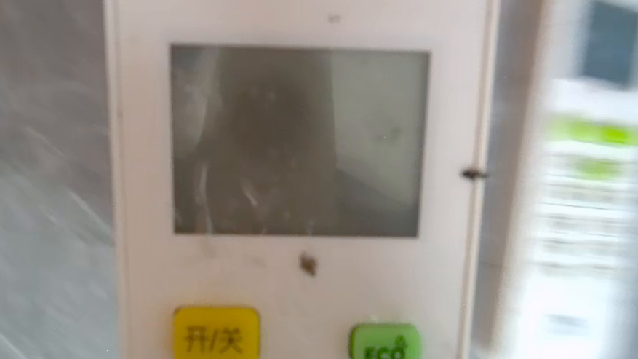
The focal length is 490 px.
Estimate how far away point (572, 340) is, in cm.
18.2
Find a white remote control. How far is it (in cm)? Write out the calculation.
Pixel: (302, 33)
Edge pixels: (118, 291), (472, 291)
Size in the image = 472 - 118 = 354 px
Physical size ≈ 5.4 cm
Depth = focal length * physical size / size in the image = 490 * 5.4 / 354 = 7.5 cm
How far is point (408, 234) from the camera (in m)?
0.073
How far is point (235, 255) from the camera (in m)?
0.073
